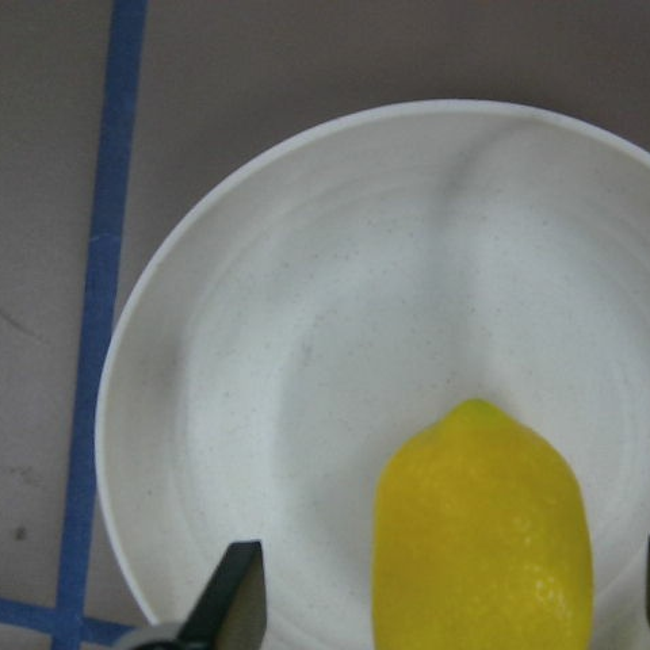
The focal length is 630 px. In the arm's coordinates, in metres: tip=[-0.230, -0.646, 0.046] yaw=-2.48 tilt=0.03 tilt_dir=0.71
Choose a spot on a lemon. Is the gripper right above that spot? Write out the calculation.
Lemon: at (484, 543)
Spot straight below the gripper: (451, 551)
Offset right in the image ≈ 0.007 m
Offset up in the image ≈ 0.010 m
Image right, in the arm's axes = (cos(yaw), sin(yaw)) = (cos(-2.48), sin(-2.48)) = (-0.789, -0.614)
Image up, in the arm's axes = (-sin(yaw), cos(yaw)) = (0.614, -0.789)
Move = offset right × image right + offset up × image up = 0.007 × (-0.789, -0.614) + 0.010 × (0.614, -0.789) = (0.001, -0.012) m
Goal = tip + move = (-0.230, -0.646) + (0.001, -0.012) = (-0.229, -0.658) m
Length of the move = √(0.001² + (-0.012)²) = 0.012 m
Lined up (within 0.02 m)? 0.012 < 0.02, so yes
